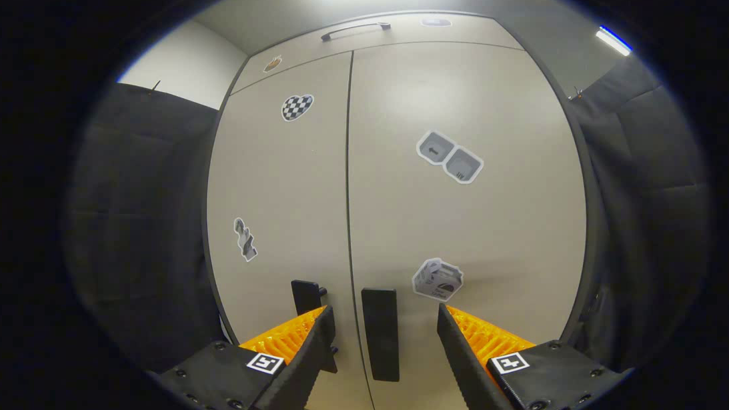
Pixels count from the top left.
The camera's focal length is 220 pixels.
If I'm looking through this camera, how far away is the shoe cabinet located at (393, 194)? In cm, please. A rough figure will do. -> 20 cm.
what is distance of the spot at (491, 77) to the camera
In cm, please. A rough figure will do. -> 18 cm.
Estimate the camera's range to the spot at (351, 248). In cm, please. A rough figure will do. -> 21 cm.
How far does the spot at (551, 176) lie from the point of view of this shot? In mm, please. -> 152 mm.
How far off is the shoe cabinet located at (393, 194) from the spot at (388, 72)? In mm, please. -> 179 mm.
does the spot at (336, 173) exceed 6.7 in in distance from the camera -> Yes.
